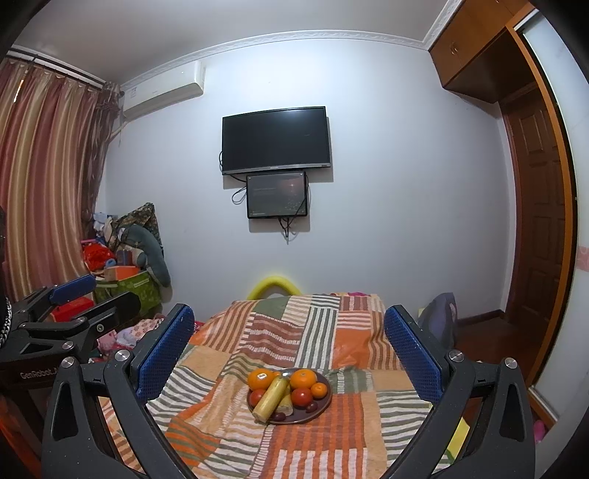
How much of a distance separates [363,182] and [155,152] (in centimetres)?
165.3

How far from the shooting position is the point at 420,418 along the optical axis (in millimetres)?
294

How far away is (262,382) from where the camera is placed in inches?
17.19

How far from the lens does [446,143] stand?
1.296 m

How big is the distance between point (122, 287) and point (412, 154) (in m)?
2.219

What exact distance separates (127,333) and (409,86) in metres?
2.513

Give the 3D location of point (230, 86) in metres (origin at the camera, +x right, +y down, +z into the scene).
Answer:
(-0.446, -1.233, 1.429)

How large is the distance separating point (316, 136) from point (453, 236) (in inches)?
48.97

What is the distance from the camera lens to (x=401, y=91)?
1.285 meters

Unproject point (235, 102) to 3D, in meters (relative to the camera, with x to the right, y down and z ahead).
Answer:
(-0.396, -1.062, 1.445)

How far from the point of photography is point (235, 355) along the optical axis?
592mm

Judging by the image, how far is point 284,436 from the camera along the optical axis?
30.9 centimetres

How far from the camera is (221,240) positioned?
62.17 inches

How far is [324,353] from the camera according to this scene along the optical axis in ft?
1.978

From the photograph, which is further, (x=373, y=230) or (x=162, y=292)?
(x=162, y=292)

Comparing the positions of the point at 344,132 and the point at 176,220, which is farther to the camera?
the point at 176,220
